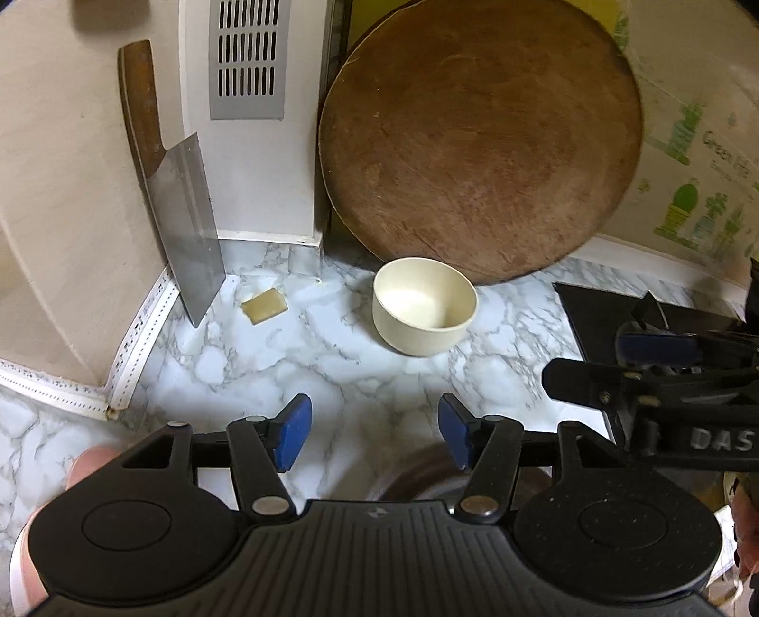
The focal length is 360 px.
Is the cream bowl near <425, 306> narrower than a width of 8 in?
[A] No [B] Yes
[B]
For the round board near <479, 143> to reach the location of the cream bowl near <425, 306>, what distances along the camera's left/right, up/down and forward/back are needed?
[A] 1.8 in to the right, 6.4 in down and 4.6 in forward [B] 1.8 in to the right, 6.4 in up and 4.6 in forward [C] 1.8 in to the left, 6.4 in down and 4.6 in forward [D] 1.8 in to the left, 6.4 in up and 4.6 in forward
[C]
